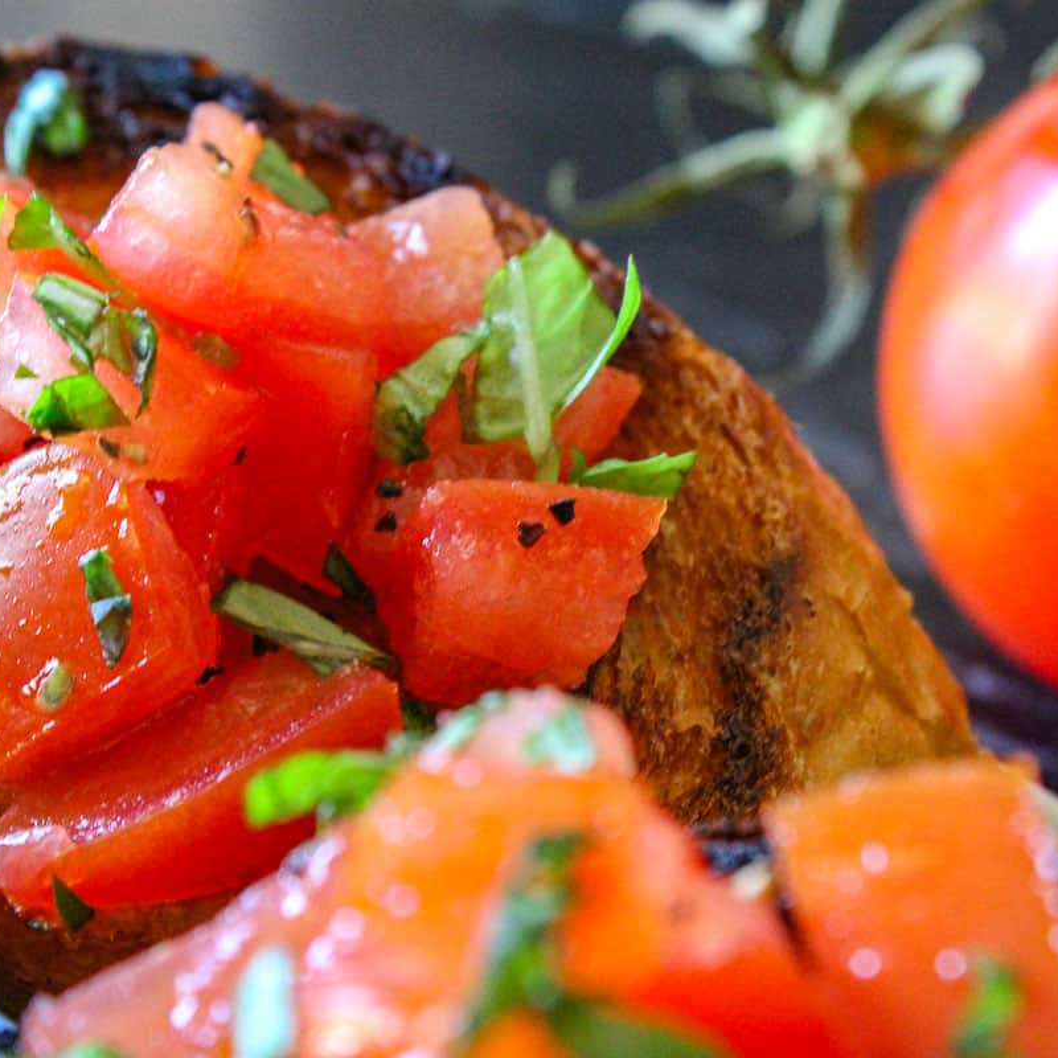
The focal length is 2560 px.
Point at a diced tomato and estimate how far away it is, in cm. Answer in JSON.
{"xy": [184, 790], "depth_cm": 12.3}
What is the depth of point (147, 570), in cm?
12.3
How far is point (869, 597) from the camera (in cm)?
14.4
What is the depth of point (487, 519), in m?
0.126
